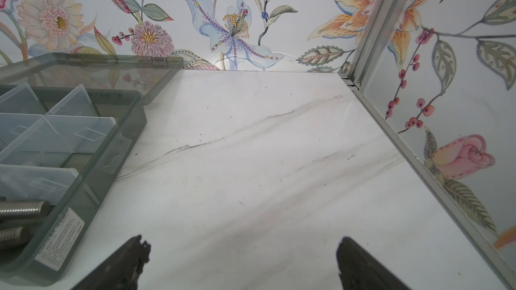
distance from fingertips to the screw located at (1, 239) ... 0.21 m
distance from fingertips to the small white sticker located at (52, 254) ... 0.15 m
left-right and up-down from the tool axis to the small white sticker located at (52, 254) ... left: 0.13 m, then down: 0.05 m
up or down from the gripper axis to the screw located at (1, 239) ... down
